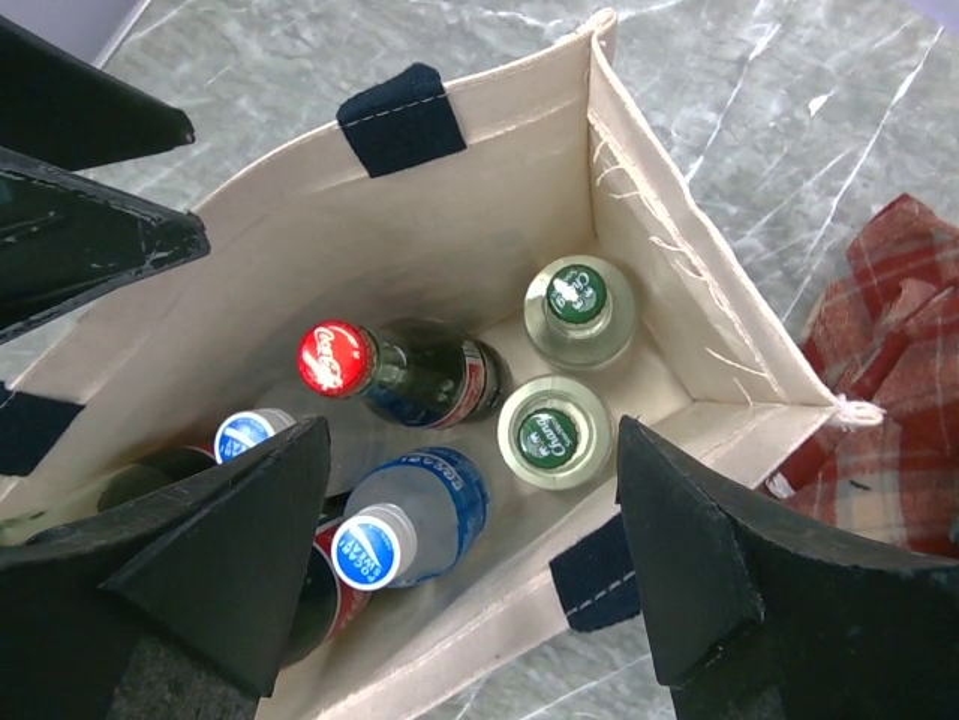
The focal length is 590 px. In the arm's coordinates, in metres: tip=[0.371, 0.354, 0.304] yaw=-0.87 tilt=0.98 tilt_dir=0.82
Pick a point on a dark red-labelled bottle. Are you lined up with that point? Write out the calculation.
Dark red-labelled bottle: pixel (421, 374)
Spot straight below the gripper: (526, 422)
Offset right in the image ~ -0.044 m
Offset up in the image ~ 0.020 m
Image right, in the arm's axes = (cos(yaw), sin(yaw)) = (cos(-0.87), sin(-0.87)) = (0.645, -0.764)
Image up, in the arm's axes = (-sin(yaw), cos(yaw)) = (0.764, 0.645)
Move = offset right * image right + offset up * image up = -0.044 * (0.645, -0.764) + 0.020 * (0.764, 0.645) = (-0.013, 0.047) m
Target = tip + move = (0.371, 0.354) + (-0.013, 0.047) = (0.358, 0.401) m
Length of the move = sqrt((-0.013)**2 + 0.047**2) = 0.049 m
Lined up (within 0.02 m)? 0.049 >= 0.02, so no
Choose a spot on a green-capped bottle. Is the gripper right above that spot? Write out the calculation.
Green-capped bottle: pixel (580, 303)
Spot straight below the gripper: (526, 422)
Offset right in the image ~ 0.025 m
Offset up in the image ~ 0.052 m
Image right, in the arm's axes = (cos(yaw), sin(yaw)) = (cos(-0.87), sin(-0.87)) = (0.645, -0.764)
Image up, in the arm's axes = (-sin(yaw), cos(yaw)) = (0.764, 0.645)
Move = offset right * image right + offset up * image up = 0.025 * (0.645, -0.764) + 0.052 * (0.764, 0.645) = (0.056, 0.014) m
Target = tip + move = (0.371, 0.354) + (0.056, 0.014) = (0.427, 0.368) m
Length of the move = sqrt(0.056**2 + 0.014**2) = 0.058 m
Lined up (within 0.02 m)? 0.058 >= 0.02, so no
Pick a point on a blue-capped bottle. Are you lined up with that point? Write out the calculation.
Blue-capped bottle: pixel (417, 513)
Spot straight below the gripper: (526, 422)
Offset right in the image ~ -0.047 m
Offset up in the image ~ -0.040 m
Image right, in the arm's axes = (cos(yaw), sin(yaw)) = (cos(-0.87), sin(-0.87)) = (0.645, -0.764)
Image up, in the arm's axes = (-sin(yaw), cos(yaw)) = (0.764, 0.645)
Move = offset right * image right + offset up * image up = -0.047 * (0.645, -0.764) + (-0.040) * (0.764, 0.645) = (-0.061, 0.010) m
Target = tip + move = (0.371, 0.354) + (-0.061, 0.010) = (0.310, 0.364) m
Length of the move = sqrt((-0.061)**2 + 0.010**2) = 0.062 m
Lined up (within 0.02 m)? 0.062 >= 0.02, so no
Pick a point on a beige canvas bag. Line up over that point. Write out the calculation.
Beige canvas bag: pixel (561, 173)
Spot straight below the gripper: (526, 422)
Offset right in the image ~ 0.018 m
Offset up in the image ~ 0.103 m
Image right, in the arm's axes = (cos(yaw), sin(yaw)) = (cos(-0.87), sin(-0.87)) = (0.645, -0.764)
Image up, in the arm's axes = (-sin(yaw), cos(yaw)) = (0.764, 0.645)
Move = offset right * image right + offset up * image up = 0.018 * (0.645, -0.764) + 0.103 * (0.764, 0.645) = (0.090, 0.053) m
Target = tip + move = (0.371, 0.354) + (0.090, 0.053) = (0.461, 0.407) m
Length of the move = sqrt(0.090**2 + 0.053**2) = 0.104 m
Lined up before the move (within 0.02 m)? 0.104 >= 0.02, so no
